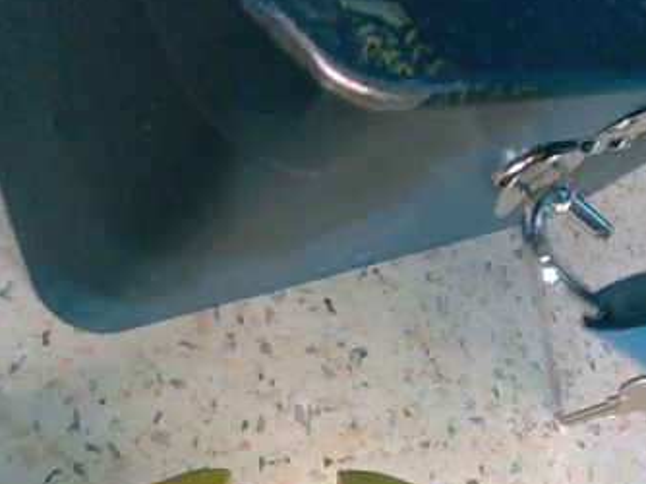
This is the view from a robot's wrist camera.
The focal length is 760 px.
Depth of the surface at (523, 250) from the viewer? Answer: 0.21 meters
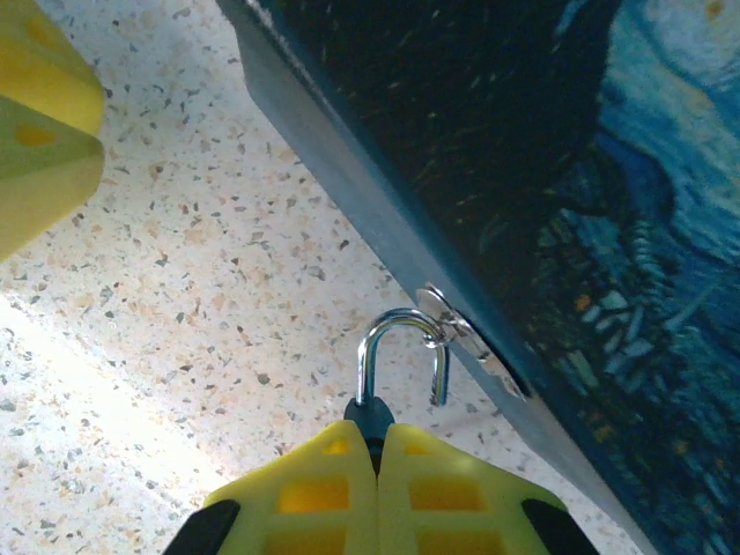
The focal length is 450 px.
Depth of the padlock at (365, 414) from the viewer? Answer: 0.10 meters
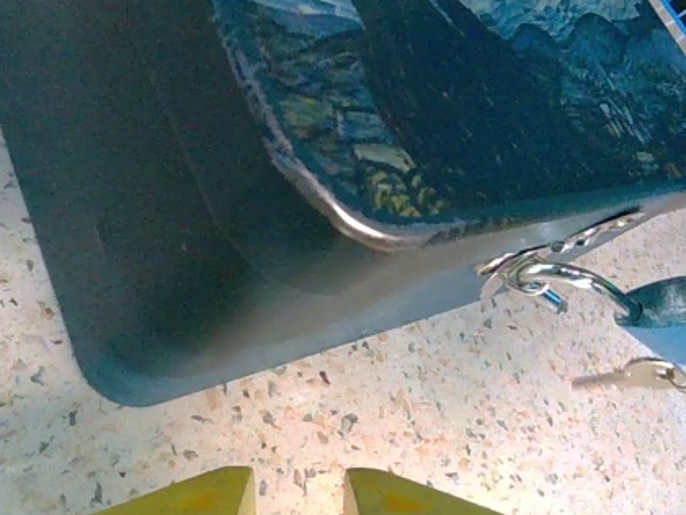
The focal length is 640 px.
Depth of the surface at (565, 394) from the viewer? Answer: 0.21 meters
